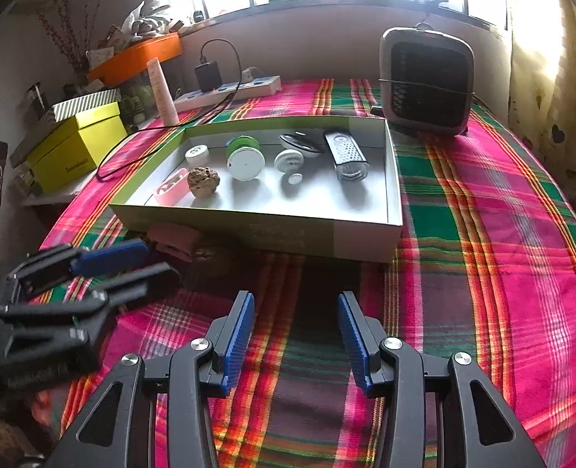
(1) Tell me the distance from the viewpoint to the small white jar at (x=197, y=155).
(A) 9.4 inches (B) 16.5 inches (C) 50.7 inches (D) 28.9 inches
Solution: (A) 9.4 inches
(2) Nearer to camera: the pink holder at (x=171, y=188), or the power strip at (x=232, y=88)?
(A) the pink holder (B) the power strip
Solution: (A) the pink holder
(3) Estimate the camera's range to the white-and-green spool at (x=245, y=157).
(A) 8.0 inches (B) 13.8 inches (C) 4.6 inches (D) 23.7 inches
Solution: (A) 8.0 inches
(4) What is the distance between the camera and the shallow green-and-white box at (x=358, y=240)?
(A) 5.2 inches (B) 2.5 inches
Solution: (A) 5.2 inches
